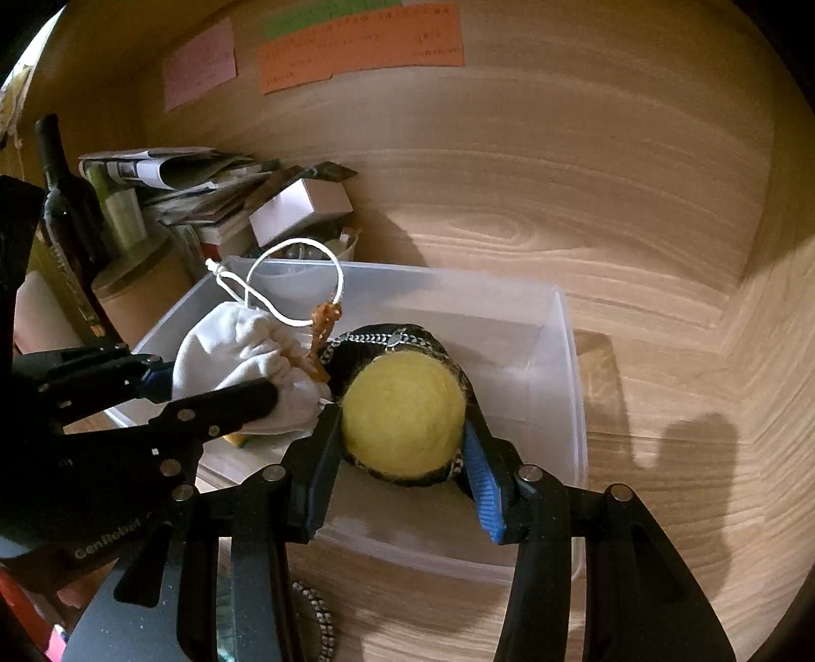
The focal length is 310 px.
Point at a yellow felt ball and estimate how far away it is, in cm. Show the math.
Location: (403, 408)
Edges: (403, 351), (403, 478)
Apparent size = 478 - 351 = 127 px
Physical size ≈ 4.6 cm
Depth = focal length × physical size / apparent size = 310 × 4.6 / 127 = 11.2 cm
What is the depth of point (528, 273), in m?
0.28
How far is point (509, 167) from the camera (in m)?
0.22
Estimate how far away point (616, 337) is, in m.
0.23
